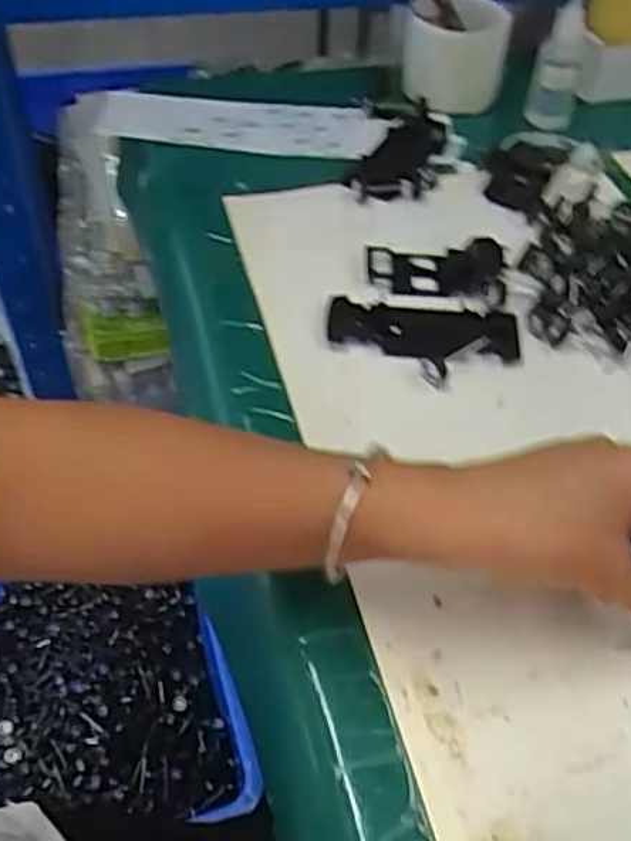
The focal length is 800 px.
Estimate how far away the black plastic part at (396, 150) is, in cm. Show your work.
Edges: (342, 178), (433, 178)
Real span ~ 7.5 cm
Span in pixels = 433 - 342 = 91 px
Depth = focal length * real span / span in pixels = 800 * 7.5 / 91 = 65.9 cm
